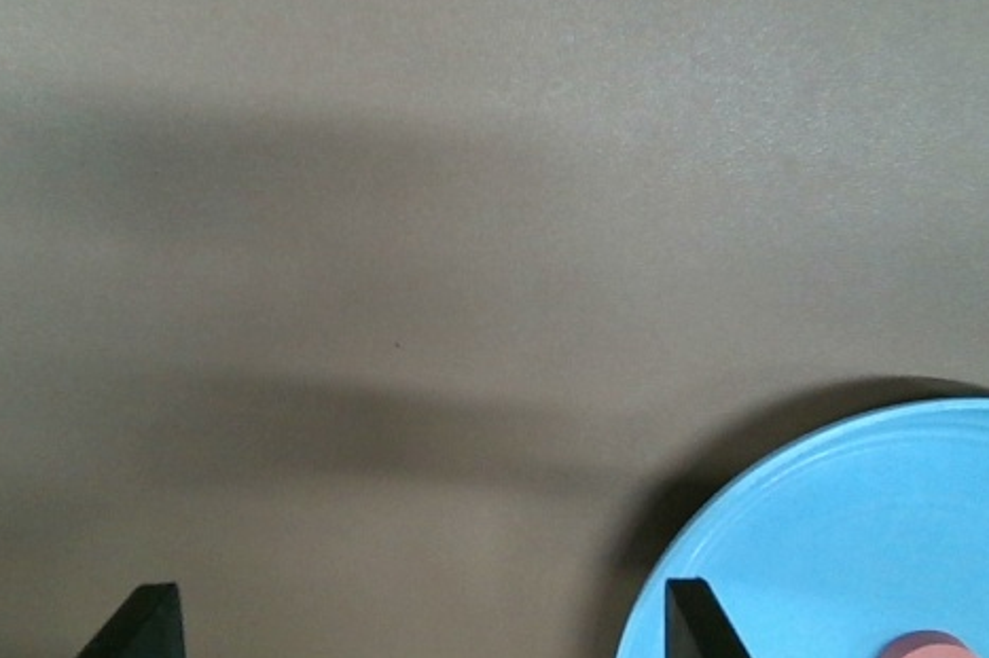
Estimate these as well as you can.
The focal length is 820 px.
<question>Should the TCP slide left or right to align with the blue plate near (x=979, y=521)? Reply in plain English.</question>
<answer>I'd say right.</answer>
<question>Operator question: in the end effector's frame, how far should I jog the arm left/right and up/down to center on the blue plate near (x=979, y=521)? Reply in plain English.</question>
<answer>You'd move 16.6 cm right and 2.1 cm down.</answer>
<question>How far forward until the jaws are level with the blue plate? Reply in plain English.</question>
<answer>Still 8.3 cm.</answer>
